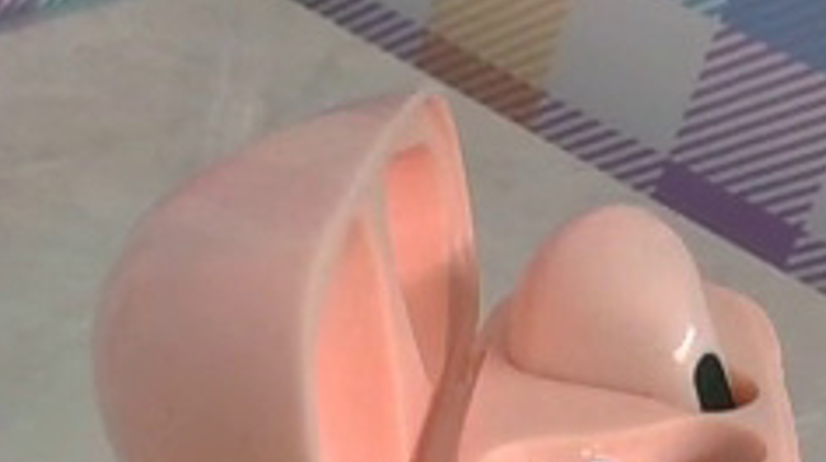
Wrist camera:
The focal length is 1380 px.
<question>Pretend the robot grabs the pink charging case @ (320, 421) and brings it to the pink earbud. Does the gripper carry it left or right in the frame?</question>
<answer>right</answer>
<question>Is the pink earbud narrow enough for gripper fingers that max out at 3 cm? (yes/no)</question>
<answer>yes</answer>
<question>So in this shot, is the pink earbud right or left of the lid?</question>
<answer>right</answer>
